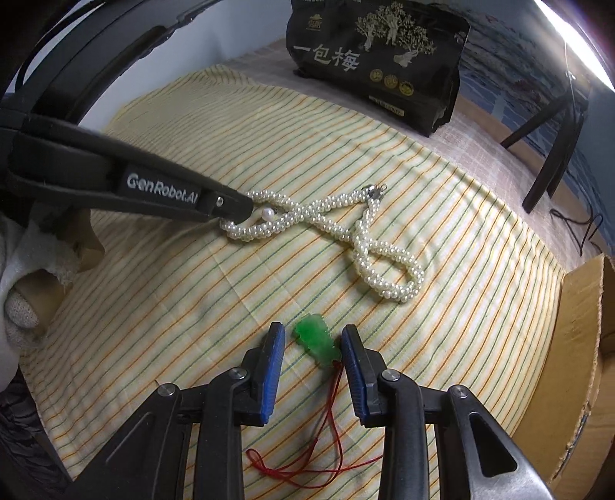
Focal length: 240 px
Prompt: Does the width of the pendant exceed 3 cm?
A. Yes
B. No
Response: B

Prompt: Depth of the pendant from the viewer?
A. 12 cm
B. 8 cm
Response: A

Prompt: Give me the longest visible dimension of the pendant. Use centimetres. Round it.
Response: 3 cm

